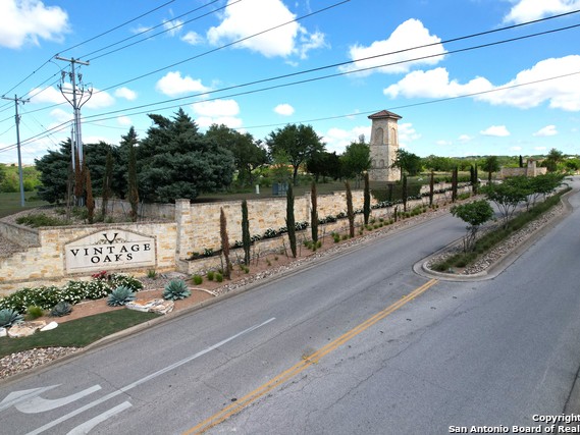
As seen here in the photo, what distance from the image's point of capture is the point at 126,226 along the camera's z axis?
19.4m

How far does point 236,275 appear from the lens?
60.1 ft

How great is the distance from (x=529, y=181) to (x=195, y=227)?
881 inches

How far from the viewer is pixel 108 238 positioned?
19.0 m

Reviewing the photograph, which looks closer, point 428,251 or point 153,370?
point 153,370

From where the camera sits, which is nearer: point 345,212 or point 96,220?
point 96,220

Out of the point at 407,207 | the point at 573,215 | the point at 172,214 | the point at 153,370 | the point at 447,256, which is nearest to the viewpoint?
the point at 153,370

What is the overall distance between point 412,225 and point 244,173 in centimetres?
3376

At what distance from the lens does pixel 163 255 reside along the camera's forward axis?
20.4 m

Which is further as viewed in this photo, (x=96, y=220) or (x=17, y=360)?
(x=96, y=220)

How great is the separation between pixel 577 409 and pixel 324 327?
5.84 metres

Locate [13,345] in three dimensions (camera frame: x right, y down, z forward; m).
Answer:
(-7.86, 3.66, 10.54)

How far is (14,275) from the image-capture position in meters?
17.5

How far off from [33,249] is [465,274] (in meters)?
19.5

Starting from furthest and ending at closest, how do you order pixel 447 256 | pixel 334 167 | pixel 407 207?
pixel 334 167 → pixel 407 207 → pixel 447 256

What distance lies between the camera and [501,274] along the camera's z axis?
49.4 ft

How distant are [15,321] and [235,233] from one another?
1237 cm

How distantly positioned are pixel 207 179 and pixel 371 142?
4315 cm

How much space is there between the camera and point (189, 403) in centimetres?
752

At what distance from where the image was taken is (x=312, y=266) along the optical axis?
18.6 metres

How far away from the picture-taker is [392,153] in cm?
6064

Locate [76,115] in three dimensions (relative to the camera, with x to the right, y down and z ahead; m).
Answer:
(-15.20, -7.28, 26.47)

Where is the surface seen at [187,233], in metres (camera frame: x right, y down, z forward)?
(-5.67, 0.90, 20.51)
